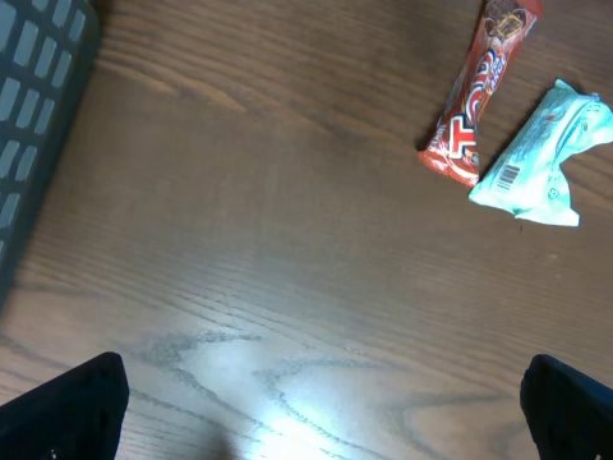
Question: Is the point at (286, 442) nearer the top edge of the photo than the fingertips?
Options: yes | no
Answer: no

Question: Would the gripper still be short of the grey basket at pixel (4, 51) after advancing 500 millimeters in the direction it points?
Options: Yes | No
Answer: No

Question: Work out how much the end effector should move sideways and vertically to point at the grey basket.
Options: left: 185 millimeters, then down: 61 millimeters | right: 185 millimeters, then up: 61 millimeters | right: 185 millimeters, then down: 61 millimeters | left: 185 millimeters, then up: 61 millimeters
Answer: left: 185 millimeters, then up: 61 millimeters

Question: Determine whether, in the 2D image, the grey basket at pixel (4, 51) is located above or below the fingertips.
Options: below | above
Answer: above

